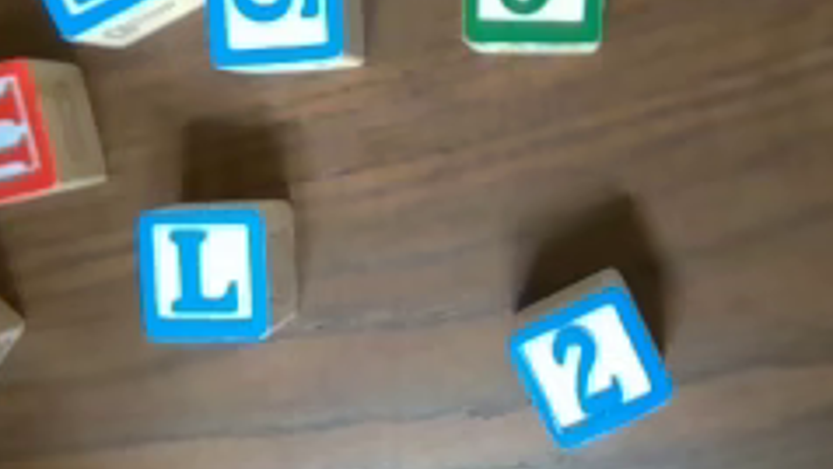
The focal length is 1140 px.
The blue block at pixel [582, 348] lies at roughly 25.7 cm from the camera.
The true width of the blue block at pixel [582, 348] is 2.9 cm.
